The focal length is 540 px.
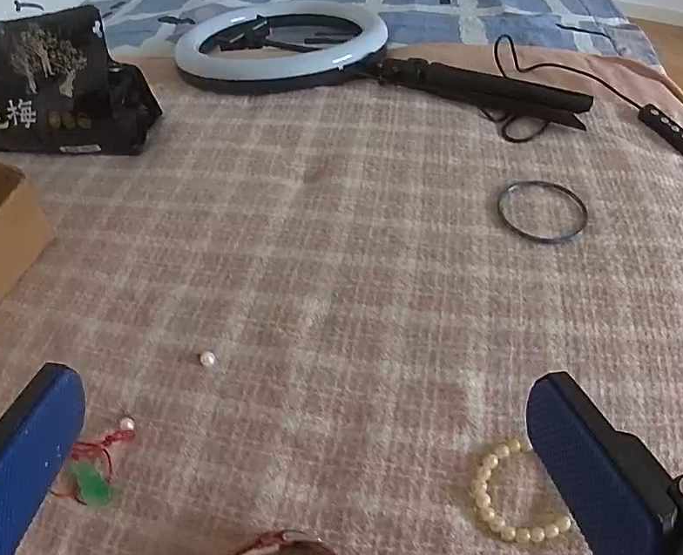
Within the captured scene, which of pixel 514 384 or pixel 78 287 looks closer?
pixel 514 384

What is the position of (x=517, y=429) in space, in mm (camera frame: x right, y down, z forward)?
(95, 84, 273)

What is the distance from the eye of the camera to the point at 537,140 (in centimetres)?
44.2

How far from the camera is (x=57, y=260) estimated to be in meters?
0.374

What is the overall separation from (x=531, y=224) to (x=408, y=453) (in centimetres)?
19.5

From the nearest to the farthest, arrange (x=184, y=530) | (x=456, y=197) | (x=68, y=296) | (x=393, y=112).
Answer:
(x=184, y=530) < (x=68, y=296) < (x=456, y=197) < (x=393, y=112)

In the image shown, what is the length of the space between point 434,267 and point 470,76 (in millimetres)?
231

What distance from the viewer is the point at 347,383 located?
0.981 ft

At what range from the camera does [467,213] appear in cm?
38.6

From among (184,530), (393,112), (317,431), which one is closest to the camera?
(184,530)

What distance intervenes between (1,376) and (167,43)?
51.9 centimetres

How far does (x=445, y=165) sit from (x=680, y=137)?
0.791 ft

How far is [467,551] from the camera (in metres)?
0.232

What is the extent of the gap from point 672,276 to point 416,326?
0.615 feet

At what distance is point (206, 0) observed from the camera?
0.769m

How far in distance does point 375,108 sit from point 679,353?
0.340 meters

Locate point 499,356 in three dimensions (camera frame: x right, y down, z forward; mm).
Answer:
(92, 48, 304)

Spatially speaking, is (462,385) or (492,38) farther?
(492,38)

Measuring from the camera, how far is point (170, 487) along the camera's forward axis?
260 millimetres

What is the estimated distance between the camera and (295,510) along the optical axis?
0.828 ft

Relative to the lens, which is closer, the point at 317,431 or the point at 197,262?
the point at 317,431

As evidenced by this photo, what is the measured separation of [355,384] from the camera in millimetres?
298

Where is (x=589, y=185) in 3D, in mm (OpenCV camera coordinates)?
(202, -69, 398)
